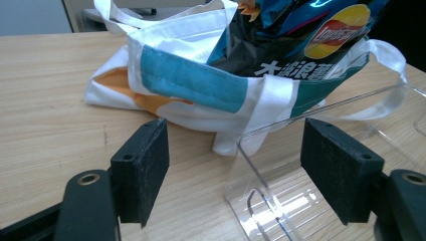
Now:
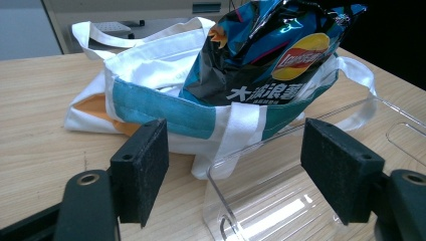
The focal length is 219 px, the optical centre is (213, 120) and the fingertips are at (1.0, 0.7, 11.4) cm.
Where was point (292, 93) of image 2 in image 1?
[320, 74]
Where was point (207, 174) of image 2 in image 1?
[235, 147]
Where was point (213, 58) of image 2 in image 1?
[243, 31]
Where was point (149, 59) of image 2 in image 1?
[169, 38]
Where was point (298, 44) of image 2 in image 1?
[338, 16]
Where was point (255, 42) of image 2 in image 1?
[293, 11]
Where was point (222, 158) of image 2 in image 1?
[252, 131]
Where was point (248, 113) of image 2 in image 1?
[281, 86]
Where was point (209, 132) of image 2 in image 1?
[238, 104]
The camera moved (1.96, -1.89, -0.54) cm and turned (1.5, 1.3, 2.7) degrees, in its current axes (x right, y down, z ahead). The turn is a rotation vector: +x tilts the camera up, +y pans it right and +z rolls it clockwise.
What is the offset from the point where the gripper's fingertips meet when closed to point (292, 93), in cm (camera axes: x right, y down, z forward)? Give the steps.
In image 1: (320, 74)
Lens distortion: small
Corrected for the turn = (320, 74) rotated by (-1.5, -1.3, -2.7) degrees = (311, 76)
Shift in x = 311 − 292 = 19 px
Pixels from centre = 311 − 213 = 98 px
Depth = (focal length × move right − pixels from centre × move ahead) / shift = (219 × 1.96 − 98 × (-0.54)) / 19 = (429.24 − (-52.92)) / 19 = 482.16 / 19 = 25.4 cm
Right of the camera = (x − centre x) × depth / focal length = (292 − 213) × 25.4 / 219 = 9.2 cm
Down from the camera = (y − centre y) × depth / focal length = (93 − 120) × 25.4 / 219 = -3.1 cm
From the fingertips = (right, down, depth) − fingertips = (9.2, -3.1, 25.4) − (1.0, 0.7, 11.4) = (8.2, -3.8, 14.0) cm
If I closed now, would that point be between the fingertips? no
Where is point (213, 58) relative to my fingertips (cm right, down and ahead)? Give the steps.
In image 1: (243, 31)
Lens distortion: small
Corrected for the turn = (243, 31) rotated by (-1.5, -1.3, -2.7) degrees = (234, 37)
Shift in x = 234 − 213 = 21 px
Pixels from centre = 234 − 213 = 21 px
Depth = (focal length × move right − pixels from centre × move ahead) / shift = (219 × 1.96 − 21 × (-0.54)) / 21 = (429.24 − (-11.34)) / 21 = 440.58 / 21 = 21.0 cm
Right of the camera = (x − centre x) × depth / focal length = (213 − 213) × 21.0 / 219 = 0.0 cm
Down from the camera = (y − centre y) × depth / focal length = (58 − 120) × 21.0 / 219 = -5.9 cm
From the fingertips = (right, down, depth) − fingertips = (0.0, -5.9, 21.0) − (1.0, 0.7, 11.4) = (-1.0, -6.6, 9.6) cm
If I closed now, would that point be between the fingertips? no
